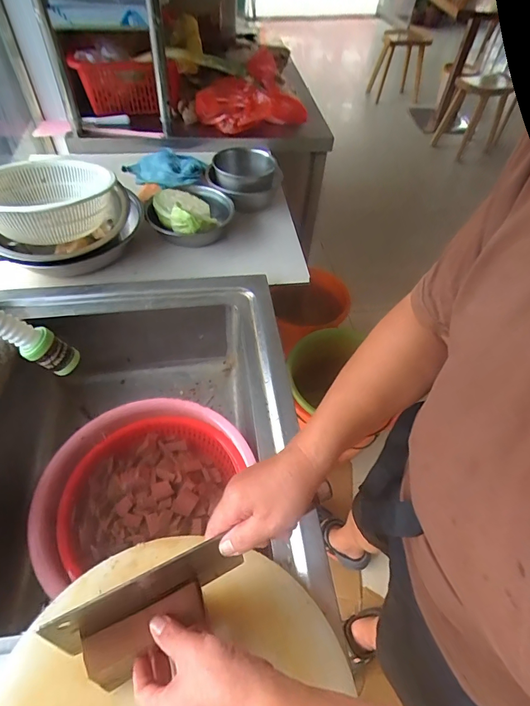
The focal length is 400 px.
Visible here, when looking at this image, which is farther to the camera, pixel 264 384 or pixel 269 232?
pixel 269 232

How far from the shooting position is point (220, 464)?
714 mm

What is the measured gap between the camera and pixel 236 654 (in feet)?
1.08

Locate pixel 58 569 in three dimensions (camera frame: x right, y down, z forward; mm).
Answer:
(-298, 312, 579)

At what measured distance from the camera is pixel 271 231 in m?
0.95

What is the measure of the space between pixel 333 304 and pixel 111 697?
1.34 m

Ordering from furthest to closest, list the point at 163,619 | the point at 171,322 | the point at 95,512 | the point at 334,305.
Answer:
the point at 334,305 → the point at 171,322 → the point at 95,512 → the point at 163,619

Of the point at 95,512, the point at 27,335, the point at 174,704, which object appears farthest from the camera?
the point at 95,512

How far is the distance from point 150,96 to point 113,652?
132.0 cm

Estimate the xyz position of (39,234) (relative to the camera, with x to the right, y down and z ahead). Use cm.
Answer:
(-42.3, -22.2, 75.1)

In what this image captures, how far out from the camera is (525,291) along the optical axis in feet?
0.80

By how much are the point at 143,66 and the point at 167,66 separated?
88mm

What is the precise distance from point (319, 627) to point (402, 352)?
32.7 centimetres

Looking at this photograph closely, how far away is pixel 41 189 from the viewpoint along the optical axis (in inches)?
34.88

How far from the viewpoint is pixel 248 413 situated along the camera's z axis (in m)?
0.80

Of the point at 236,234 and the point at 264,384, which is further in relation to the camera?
the point at 236,234

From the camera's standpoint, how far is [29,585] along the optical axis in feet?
2.14

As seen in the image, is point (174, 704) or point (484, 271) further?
point (174, 704)

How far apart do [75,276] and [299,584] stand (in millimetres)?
680

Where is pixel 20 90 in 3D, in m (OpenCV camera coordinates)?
(-0.734, -0.791, 1.206)

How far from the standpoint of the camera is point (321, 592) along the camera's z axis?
50.0 centimetres

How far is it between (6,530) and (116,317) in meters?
0.40

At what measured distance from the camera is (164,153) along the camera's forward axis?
3.600ft
